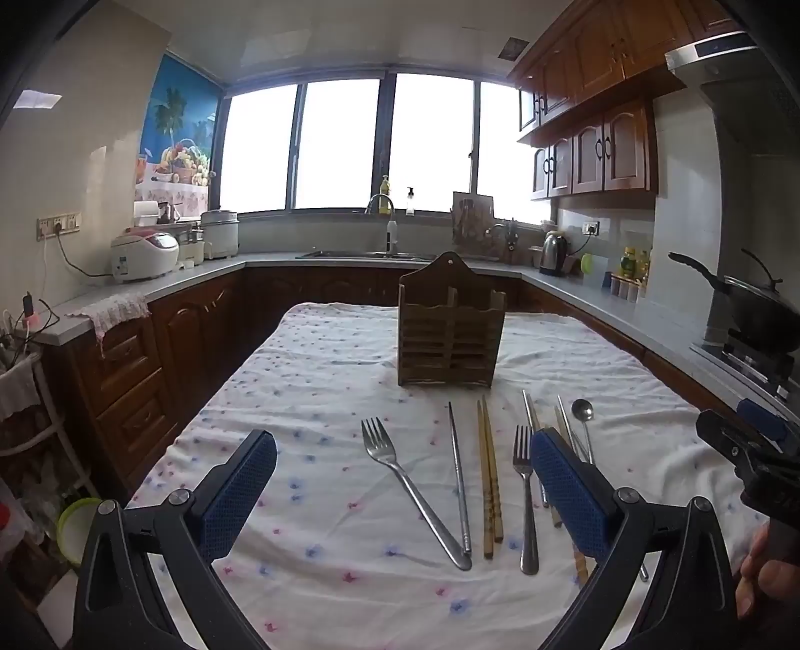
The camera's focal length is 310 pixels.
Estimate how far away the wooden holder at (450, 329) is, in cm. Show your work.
Actual size ~ 14.6 cm
Edge pixels: (398, 318), (504, 320)
Apparent size = sqrt((504 - 398)**2 + (320 - 318)**2) = 106 px
Depth = focal length * actual size / apparent size = 310 * 14.6 / 106 = 42.7 cm
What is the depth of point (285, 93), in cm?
165.3
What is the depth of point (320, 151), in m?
1.87
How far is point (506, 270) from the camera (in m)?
1.46
